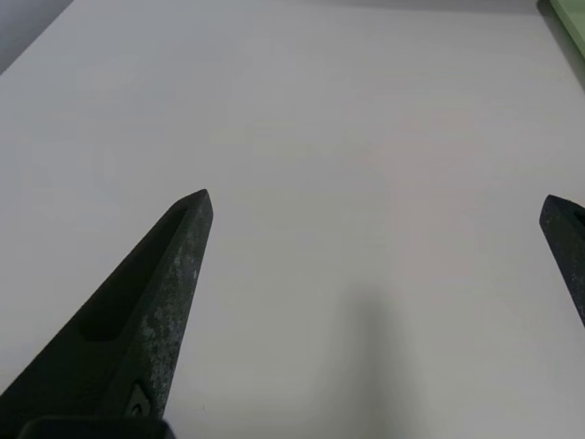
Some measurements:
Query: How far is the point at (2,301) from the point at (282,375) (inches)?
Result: That's roughly 5.0 in.
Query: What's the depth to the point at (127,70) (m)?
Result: Maybe 0.327 m.
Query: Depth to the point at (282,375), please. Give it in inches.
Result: About 6.9 in.
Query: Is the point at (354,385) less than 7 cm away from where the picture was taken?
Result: No
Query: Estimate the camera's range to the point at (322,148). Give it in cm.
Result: About 26.3 cm.
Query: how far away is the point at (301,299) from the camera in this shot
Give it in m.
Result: 0.198 m.
